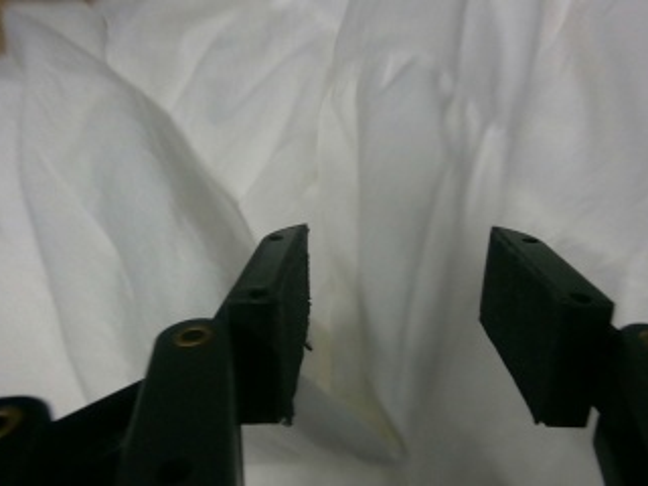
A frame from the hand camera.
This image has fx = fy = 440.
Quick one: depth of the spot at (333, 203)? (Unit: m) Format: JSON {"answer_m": 0.191}
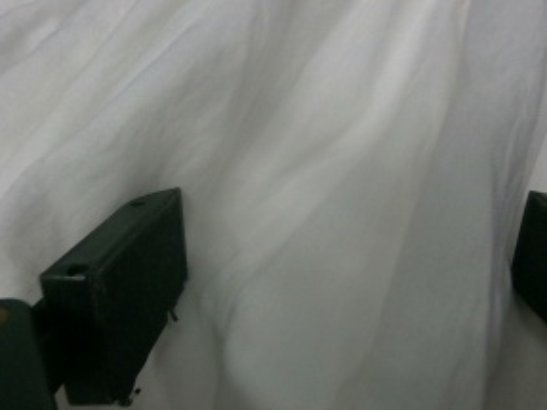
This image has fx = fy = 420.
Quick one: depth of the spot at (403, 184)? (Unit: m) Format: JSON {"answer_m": 0.097}
